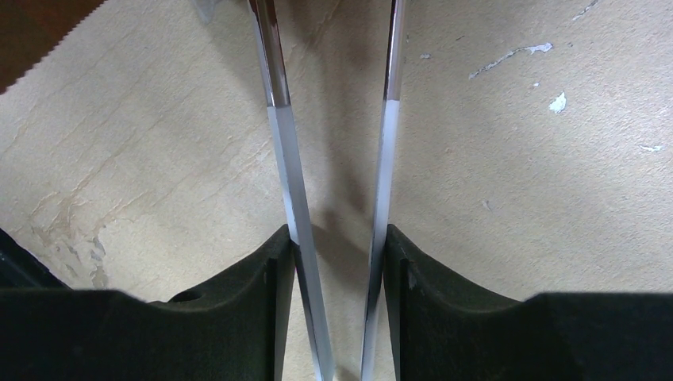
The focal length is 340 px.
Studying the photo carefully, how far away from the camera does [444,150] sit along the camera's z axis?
0.140 meters

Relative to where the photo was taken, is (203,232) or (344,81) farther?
(203,232)

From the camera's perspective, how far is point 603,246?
0.134 meters

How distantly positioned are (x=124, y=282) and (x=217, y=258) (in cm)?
6.1

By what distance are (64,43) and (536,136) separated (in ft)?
0.730

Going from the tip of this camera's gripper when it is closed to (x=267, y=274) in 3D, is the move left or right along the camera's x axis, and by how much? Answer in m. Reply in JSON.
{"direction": "left", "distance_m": 0.019}

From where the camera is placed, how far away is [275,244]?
0.116 metres

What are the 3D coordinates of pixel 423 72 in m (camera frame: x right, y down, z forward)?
(0.032, -0.049, 0.136)

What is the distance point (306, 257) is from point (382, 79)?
0.257 feet

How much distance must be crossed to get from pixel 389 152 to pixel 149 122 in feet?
0.386

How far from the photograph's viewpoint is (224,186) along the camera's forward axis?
0.164 meters

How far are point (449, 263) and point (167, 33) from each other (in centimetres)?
16.4

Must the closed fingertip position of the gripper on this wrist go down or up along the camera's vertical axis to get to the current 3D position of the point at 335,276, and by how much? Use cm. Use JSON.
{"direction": "down", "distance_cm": 2.2}

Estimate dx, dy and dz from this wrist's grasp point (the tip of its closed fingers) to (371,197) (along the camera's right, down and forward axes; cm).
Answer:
(1.4, -1.5, 0.1)

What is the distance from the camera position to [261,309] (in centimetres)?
8.2

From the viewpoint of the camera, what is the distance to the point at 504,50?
0.129 m

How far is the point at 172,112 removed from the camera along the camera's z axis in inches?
6.40

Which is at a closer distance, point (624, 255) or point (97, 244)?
point (624, 255)

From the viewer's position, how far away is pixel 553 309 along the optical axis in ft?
0.110

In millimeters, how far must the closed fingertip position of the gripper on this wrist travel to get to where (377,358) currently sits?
67

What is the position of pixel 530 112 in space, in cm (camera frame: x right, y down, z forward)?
(7.2, -3.2, 13.1)

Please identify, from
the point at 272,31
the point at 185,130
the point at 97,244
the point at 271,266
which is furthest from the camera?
the point at 97,244

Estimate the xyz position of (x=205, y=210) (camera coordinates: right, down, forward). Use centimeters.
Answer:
(-6.8, 0.8, 16.9)

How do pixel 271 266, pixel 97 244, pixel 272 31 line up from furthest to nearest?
pixel 97 244 > pixel 272 31 > pixel 271 266

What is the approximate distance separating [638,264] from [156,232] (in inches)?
8.59

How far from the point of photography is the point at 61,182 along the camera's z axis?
18.4 centimetres
